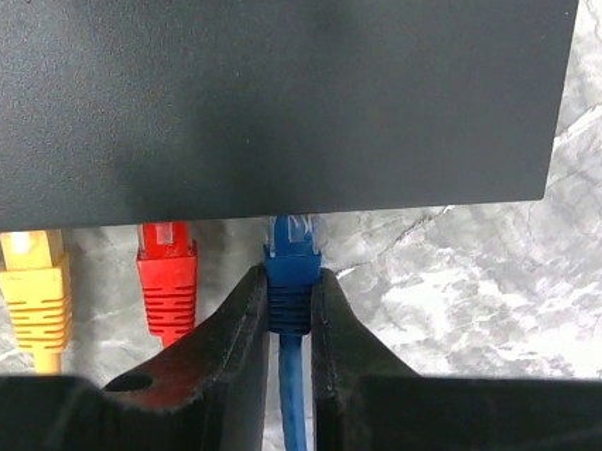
[request] closest to cam between the blue plug at <293, 265> and the box at <201, 60>?
[reply] box
[request] quick q: the red plug at <167, 272> under 7.1 centimeters from the cam?
[reply] No
[request] Which has more distance from the camera: the spot at <68, 358> or the spot at <530, 373>?
[reply] spot at <530, 373>
[request] How far is the red plug at <167, 272> located from the box at <201, 60>, in cm? Just the number.
[reply] 5.2
[request] Is the spot at <337, 115> farther from the camera than the spot at <575, 102>?
[reply] No
[request] Estimate the camera's range to the spot at <386, 274>. In cm, please. Just the number.
[reply] 15.9
[request] What's the depth of the spot at <438, 301> in this frame, in cm? Just the number.
[reply] 16.6
